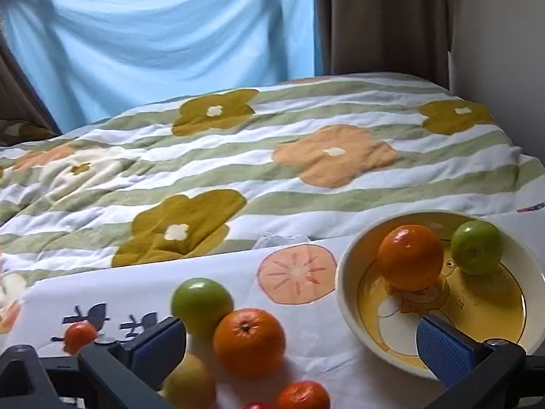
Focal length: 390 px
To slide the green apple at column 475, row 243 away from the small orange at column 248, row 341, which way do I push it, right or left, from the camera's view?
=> right
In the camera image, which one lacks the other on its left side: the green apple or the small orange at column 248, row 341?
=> the small orange
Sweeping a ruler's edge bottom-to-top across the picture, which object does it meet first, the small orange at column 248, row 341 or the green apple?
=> the small orange
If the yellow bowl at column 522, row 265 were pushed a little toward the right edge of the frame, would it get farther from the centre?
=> yes
